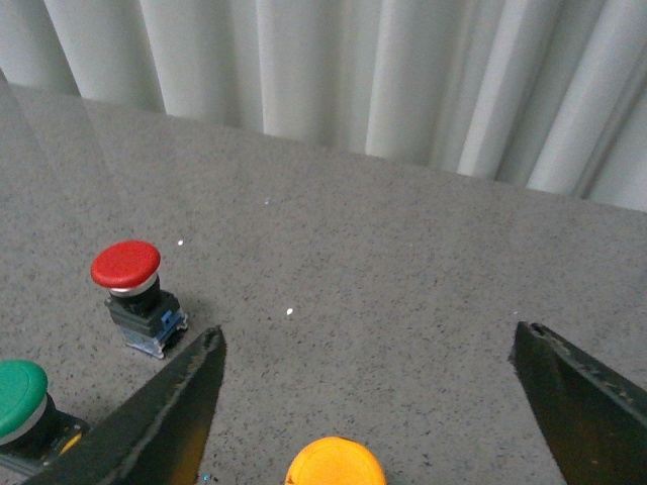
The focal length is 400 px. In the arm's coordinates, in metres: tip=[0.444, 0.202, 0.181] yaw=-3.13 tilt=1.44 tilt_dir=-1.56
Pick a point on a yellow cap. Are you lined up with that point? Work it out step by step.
Yellow cap: at (334, 464)
Going straight down, the gripper lands at: (343, 480)
Error right in the picture ≈ -0.003 m
Error up in the picture ≈ 0.006 m
Picture right, in the arm's axes = (cos(yaw), sin(yaw)) = (cos(-3.13), sin(-3.13)) = (-1.000, -0.012)
Picture up, in the arm's axes = (-sin(yaw), cos(yaw)) = (0.012, -1.000)
Move = error right × picture right + error up × picture up = -0.003 × (-1.000, -0.012) + 0.006 × (0.012, -1.000) = (0.003, -0.006) m
New position = tip + move = (0.444, 0.202) + (0.003, -0.006) = (0.447, 0.196) m
Distance to move = √(0.003² + (-0.006)²) = 0.007 m
Lined up (within 0.02 m)? 0.007 < 0.02, so yes
